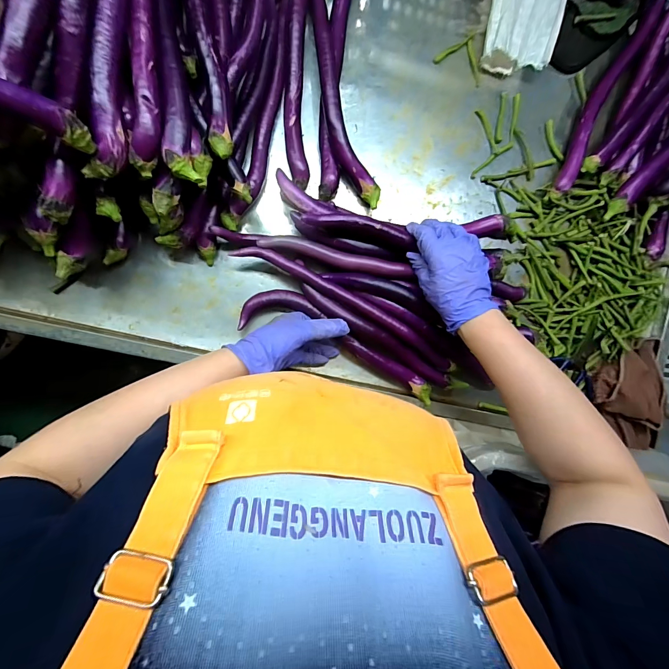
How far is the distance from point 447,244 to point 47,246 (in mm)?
472

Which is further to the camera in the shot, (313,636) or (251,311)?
(251,311)

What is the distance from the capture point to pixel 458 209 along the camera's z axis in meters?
0.536

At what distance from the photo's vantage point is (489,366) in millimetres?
382

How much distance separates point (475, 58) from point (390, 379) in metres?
0.540

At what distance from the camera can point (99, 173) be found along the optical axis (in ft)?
1.114

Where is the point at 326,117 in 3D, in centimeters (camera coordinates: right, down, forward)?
(-1.1, -30.7, 46.5)

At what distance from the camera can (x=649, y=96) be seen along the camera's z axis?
1.773 ft

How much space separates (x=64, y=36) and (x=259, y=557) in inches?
17.95

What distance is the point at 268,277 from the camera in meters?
0.507

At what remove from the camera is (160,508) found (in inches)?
6.88

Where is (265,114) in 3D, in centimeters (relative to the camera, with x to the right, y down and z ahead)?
(-9.7, -31.4, 47.2)

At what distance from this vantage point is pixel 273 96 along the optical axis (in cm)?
47.7

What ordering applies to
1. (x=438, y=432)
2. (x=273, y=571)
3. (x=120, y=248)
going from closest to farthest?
(x=273, y=571) → (x=438, y=432) → (x=120, y=248)

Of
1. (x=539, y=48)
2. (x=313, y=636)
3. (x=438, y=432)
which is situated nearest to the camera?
(x=313, y=636)

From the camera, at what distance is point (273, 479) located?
0.646 ft

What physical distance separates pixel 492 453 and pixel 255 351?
0.301 meters

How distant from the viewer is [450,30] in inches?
20.45

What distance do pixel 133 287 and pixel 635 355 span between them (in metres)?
0.790

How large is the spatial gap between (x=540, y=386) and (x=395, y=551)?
25.6 centimetres

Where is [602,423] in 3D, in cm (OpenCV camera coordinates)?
(26.8, 8.8, 33.2)

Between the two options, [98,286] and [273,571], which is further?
[98,286]

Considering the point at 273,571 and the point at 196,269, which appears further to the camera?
the point at 196,269
